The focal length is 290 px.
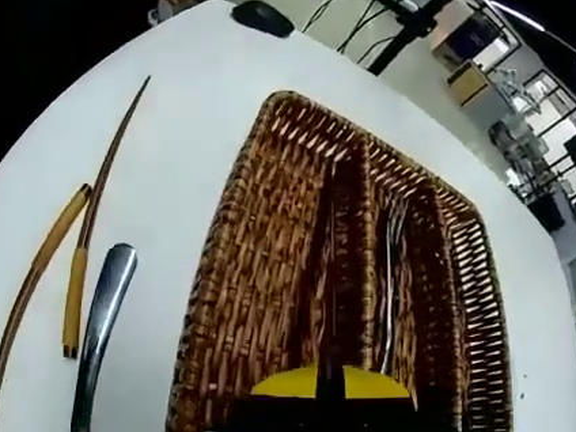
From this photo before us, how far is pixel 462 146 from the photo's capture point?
52.3 centimetres

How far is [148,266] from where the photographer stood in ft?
0.503

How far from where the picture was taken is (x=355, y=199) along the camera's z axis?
0.204 meters

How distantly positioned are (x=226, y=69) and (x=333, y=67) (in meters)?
0.198

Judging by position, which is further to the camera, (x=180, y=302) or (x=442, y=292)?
(x=442, y=292)

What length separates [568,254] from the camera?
2048 mm

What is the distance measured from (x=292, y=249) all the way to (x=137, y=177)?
0.395 feet

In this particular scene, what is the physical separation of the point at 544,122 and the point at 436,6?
15.828 feet

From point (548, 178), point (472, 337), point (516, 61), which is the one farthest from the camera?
point (516, 61)

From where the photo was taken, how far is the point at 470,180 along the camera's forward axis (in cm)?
44.6

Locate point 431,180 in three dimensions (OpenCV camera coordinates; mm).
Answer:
(138, -37, 253)

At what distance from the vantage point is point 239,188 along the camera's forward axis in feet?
0.487

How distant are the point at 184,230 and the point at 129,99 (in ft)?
0.442

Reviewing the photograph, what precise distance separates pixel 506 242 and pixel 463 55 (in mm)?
5570

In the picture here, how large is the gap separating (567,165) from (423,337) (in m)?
4.999

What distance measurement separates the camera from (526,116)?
337.5cm

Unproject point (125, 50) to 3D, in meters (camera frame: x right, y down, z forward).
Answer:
(-0.179, -0.178, 0.233)

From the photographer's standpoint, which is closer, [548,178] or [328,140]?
[328,140]

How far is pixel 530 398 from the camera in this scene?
0.777ft

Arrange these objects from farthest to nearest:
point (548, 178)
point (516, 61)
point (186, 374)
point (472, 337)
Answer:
1. point (516, 61)
2. point (548, 178)
3. point (472, 337)
4. point (186, 374)

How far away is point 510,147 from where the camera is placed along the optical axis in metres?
3.581

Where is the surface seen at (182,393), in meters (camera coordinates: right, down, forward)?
(-0.044, 0.067, 0.091)

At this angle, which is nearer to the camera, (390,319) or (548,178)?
(390,319)
